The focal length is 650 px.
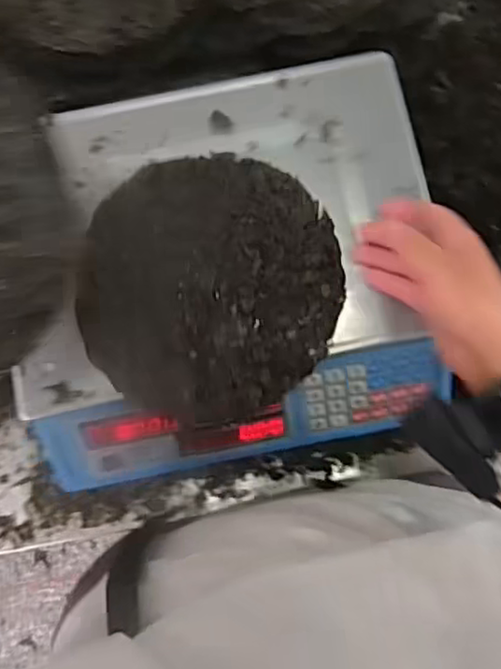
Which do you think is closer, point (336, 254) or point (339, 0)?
point (336, 254)

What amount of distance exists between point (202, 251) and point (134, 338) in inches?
3.15

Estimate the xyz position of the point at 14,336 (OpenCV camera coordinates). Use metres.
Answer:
(-0.128, 0.000, 0.355)

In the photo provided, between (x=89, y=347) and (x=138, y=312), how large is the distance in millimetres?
45

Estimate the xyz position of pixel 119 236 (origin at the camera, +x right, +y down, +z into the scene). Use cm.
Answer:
(-9.6, -7.3, 46.7)

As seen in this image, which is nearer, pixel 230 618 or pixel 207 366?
pixel 230 618

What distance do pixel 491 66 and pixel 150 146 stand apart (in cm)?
39.2

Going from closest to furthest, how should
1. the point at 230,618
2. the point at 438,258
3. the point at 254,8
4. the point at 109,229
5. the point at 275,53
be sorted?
the point at 230,618 → the point at 438,258 → the point at 109,229 → the point at 254,8 → the point at 275,53

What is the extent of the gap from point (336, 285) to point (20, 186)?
24.3 cm

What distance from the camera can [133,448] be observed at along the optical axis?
21.98 inches

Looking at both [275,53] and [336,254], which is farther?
[275,53]

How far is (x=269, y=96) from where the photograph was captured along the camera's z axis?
1.644ft

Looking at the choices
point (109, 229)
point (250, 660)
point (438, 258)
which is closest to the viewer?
point (250, 660)

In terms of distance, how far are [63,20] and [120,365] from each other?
303 mm

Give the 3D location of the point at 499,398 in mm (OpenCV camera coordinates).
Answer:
(144, 35, 383)

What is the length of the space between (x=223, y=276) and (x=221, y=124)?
121 mm

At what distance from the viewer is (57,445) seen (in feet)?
1.768

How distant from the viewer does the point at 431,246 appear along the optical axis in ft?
1.382

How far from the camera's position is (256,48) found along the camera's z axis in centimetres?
61.9

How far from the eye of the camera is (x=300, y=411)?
550mm

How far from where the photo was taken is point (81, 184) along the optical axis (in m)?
0.496

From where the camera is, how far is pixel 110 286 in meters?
0.471

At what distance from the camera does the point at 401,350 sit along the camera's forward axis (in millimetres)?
524
